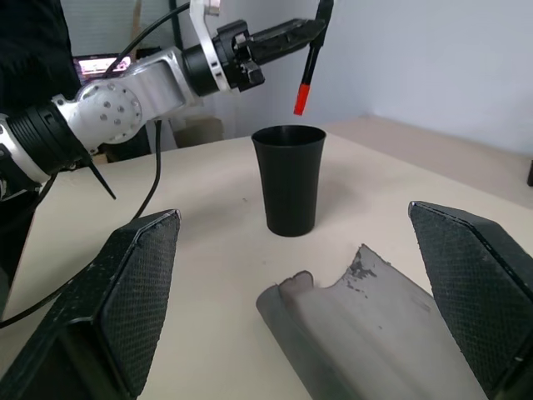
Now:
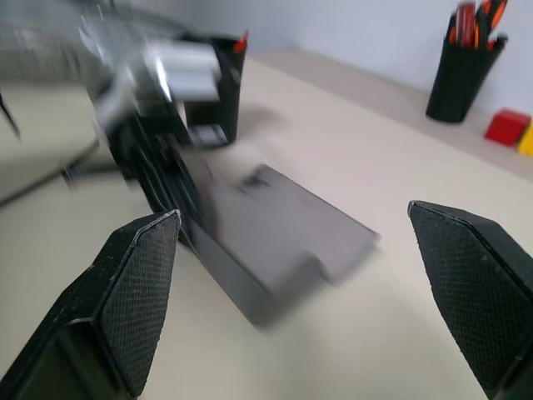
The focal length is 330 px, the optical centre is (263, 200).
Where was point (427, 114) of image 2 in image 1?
[528, 183]
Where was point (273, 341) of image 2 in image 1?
out of view
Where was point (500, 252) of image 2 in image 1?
on the gripper
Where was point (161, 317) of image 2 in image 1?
on the gripper
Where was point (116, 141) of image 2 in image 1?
moved
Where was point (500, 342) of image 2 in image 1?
on the gripper
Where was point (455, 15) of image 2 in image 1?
out of view
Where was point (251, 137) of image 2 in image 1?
[330, 221]
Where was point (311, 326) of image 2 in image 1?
out of view
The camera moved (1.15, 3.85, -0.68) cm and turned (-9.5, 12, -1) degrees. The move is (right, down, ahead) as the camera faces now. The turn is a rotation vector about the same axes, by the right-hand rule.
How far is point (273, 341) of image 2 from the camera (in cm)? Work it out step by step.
In image 1: out of view, so can't triangulate
Depth ≈ 20.4 cm
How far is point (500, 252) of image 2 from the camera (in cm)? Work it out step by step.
In image 1: it moves with the camera, so can't triangulate
Depth ≈ 6.5 cm
